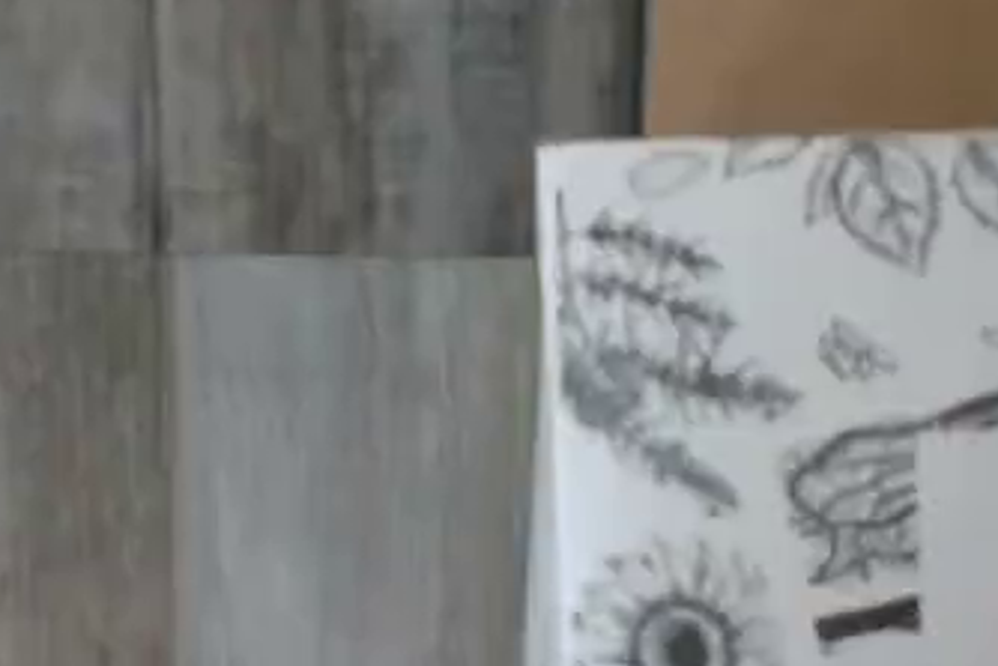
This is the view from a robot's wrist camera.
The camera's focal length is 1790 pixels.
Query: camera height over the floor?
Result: roughly 39.5 cm
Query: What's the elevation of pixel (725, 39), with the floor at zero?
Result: roughly 7.3 cm
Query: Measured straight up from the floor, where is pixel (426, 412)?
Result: roughly 0.0 cm
